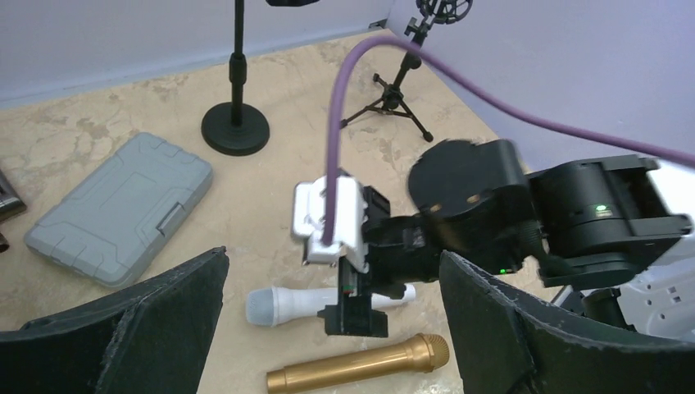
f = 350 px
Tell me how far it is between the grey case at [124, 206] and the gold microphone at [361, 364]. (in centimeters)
around 34.7 cm
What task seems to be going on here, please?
A robot arm handling audio equipment
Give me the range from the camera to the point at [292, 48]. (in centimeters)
around 75.7 cm
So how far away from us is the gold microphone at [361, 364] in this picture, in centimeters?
around 42.6 cm
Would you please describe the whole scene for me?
A black robot arm with a white part and a purple cable reaches over a beige, stone-patterned surface, with the dark fingers of another gripper at the lower edge of the view. A white microphone and a gold one lie on the surface, and a closed grey case rests to the left. Behind them are a black stand with a round base and a small black tripod, near pale walls.
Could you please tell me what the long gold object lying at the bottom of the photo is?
It is a gold microphone with a mesh head.
